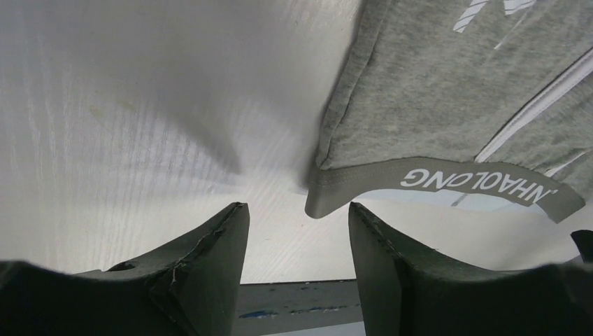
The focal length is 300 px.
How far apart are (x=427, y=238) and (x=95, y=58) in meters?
0.293

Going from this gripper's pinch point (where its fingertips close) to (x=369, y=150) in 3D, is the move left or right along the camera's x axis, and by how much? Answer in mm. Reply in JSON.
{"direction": "right", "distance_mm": 41}

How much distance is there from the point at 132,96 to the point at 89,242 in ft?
0.323

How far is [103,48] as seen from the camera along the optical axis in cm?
10.0

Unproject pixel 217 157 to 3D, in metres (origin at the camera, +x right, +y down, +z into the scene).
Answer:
(-0.038, -0.004, 0.146)

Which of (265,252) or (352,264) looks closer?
(265,252)

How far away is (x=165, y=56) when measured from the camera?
0.350ft

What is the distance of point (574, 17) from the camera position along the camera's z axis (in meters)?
0.148

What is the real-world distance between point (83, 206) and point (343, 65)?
136 mm

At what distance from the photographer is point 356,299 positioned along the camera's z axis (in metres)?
0.377

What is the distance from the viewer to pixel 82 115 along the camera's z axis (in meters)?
0.114

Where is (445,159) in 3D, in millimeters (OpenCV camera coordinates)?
(96, -4, 199)

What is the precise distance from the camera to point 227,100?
12.5 cm

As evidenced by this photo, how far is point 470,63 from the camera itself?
0.149 m

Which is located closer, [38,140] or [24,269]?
[24,269]

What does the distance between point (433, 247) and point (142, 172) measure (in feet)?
0.944

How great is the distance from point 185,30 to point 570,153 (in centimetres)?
29.1

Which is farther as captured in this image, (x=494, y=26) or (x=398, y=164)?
(x=398, y=164)

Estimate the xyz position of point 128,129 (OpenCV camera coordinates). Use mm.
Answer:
(-67, -15, 122)

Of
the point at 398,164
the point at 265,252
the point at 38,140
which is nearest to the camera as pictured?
the point at 38,140

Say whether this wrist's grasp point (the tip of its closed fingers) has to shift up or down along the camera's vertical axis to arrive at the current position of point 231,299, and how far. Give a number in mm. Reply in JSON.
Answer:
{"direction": "down", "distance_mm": 33}

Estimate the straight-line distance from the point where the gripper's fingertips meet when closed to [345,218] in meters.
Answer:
0.083

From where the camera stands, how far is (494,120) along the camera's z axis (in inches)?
7.25

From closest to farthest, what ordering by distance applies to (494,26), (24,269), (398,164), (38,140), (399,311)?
(24,269)
(399,311)
(38,140)
(494,26)
(398,164)

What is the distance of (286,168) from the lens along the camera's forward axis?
165 millimetres

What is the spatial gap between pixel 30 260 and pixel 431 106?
0.227m

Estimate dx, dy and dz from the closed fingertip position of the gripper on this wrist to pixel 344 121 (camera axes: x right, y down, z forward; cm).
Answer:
(2.4, -4.1, 0.2)
